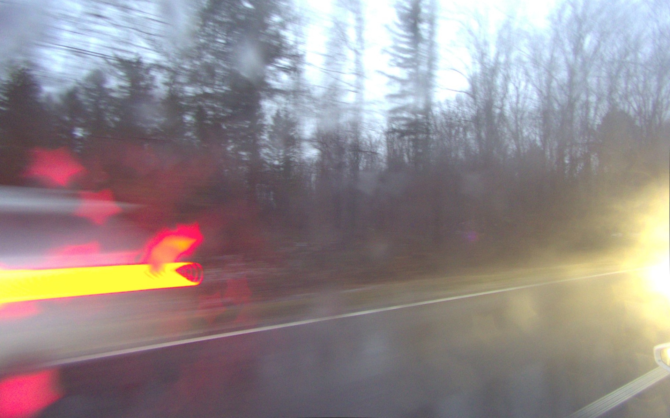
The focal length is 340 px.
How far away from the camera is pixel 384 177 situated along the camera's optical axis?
17812 mm

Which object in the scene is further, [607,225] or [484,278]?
[607,225]

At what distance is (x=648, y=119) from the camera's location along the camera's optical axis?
31555 mm

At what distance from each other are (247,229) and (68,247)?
1.11 m

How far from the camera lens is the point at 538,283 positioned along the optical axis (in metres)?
8.22

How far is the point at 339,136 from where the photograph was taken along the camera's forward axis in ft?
43.5

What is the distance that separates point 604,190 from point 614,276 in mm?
30018

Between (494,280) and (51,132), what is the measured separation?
1643 centimetres

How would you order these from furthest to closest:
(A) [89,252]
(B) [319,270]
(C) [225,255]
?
(B) [319,270] > (C) [225,255] > (A) [89,252]

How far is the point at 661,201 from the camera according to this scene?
32.4 m

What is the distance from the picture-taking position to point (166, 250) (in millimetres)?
2376

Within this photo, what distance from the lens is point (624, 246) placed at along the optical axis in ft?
68.2

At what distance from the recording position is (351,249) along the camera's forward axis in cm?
1308

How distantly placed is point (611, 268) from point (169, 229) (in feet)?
40.2

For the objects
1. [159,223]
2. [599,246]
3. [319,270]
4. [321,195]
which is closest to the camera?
[159,223]

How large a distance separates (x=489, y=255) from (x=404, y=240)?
4553 millimetres

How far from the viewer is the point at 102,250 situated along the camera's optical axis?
2.14 meters

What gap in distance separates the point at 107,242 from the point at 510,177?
22.9 metres

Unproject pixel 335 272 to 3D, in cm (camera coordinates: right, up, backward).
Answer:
(-8, -196, -1156)

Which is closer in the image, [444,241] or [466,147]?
[444,241]

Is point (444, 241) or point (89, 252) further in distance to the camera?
point (444, 241)

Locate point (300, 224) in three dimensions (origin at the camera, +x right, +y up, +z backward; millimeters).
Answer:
(-2381, -789, -22432)

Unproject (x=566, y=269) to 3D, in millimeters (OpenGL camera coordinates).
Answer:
(6905, -1677, -10354)
